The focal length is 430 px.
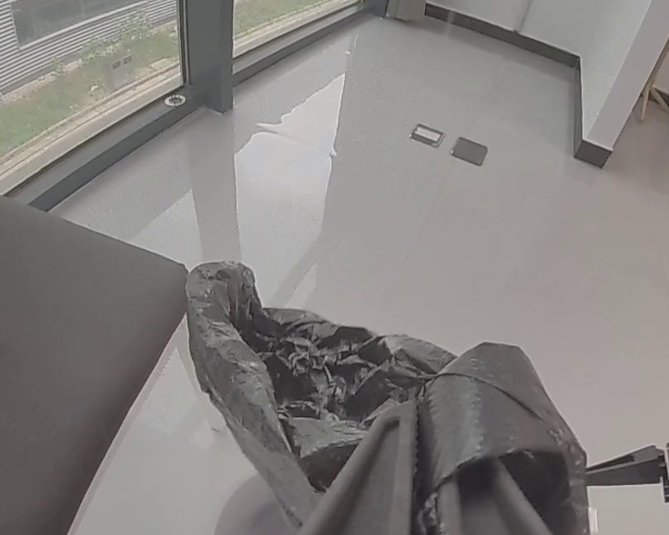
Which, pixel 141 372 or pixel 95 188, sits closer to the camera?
pixel 141 372

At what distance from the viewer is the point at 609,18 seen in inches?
64.48

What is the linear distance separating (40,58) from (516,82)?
6.660 ft

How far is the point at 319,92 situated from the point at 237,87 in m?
0.324

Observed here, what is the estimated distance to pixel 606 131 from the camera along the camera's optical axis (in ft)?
4.632

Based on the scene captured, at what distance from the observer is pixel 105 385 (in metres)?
0.380

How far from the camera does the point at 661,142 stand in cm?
175.0

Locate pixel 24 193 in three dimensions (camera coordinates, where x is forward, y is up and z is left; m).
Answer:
(1.018, 0.159, 0.821)

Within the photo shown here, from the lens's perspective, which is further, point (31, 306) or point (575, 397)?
point (575, 397)

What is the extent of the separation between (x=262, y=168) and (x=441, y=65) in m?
1.241

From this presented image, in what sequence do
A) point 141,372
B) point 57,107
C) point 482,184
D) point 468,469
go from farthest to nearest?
point 482,184 > point 57,107 > point 141,372 > point 468,469

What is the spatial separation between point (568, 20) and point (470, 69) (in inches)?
34.67

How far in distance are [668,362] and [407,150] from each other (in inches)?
41.36

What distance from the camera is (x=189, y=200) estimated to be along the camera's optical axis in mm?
1166

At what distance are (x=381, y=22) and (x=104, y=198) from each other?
1.910 metres

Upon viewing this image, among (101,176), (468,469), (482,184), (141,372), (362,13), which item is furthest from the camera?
(362,13)

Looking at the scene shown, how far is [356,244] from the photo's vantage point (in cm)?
112.8

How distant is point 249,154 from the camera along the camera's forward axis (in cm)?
132.0

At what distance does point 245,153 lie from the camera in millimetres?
1323

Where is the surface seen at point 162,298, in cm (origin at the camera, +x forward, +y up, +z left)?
(44.9, -3.6, 17.9)

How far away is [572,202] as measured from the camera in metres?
1.341

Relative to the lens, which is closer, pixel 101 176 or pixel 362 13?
pixel 101 176

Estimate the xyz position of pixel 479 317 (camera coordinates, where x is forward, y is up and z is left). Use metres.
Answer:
(1.008, -0.129, -0.344)
